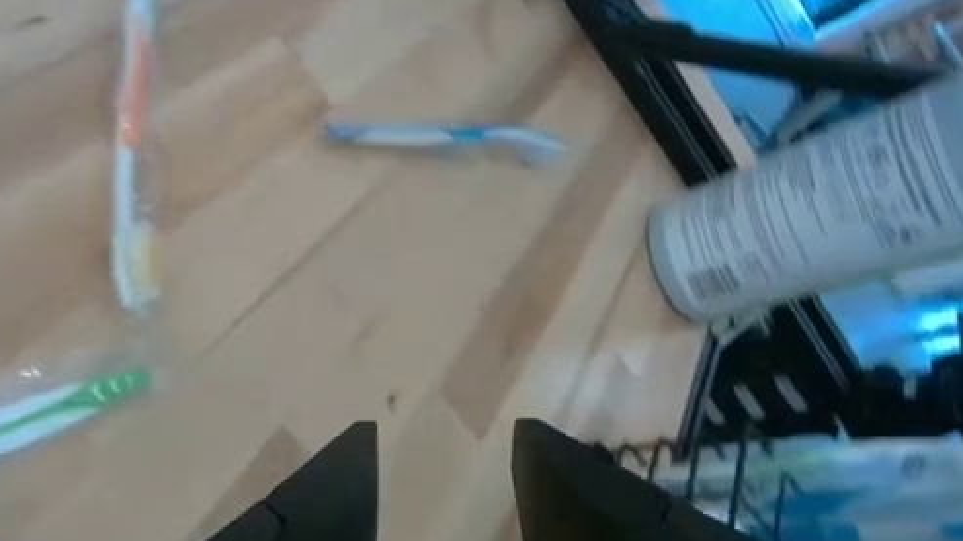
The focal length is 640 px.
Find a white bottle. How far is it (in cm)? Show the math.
Position in the image: (831, 182)
Edge pixels: (814, 136), (876, 275)
Apparent span = sqrt((876 - 814)**2 + (275 - 136)**2) = 152 px
Real span ~ 9.7 cm
Depth = focal length * real span / apparent span = 640 * 9.7 / 152 = 40.8 cm
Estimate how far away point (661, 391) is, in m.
0.449
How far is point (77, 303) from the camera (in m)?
0.226
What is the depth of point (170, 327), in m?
0.245
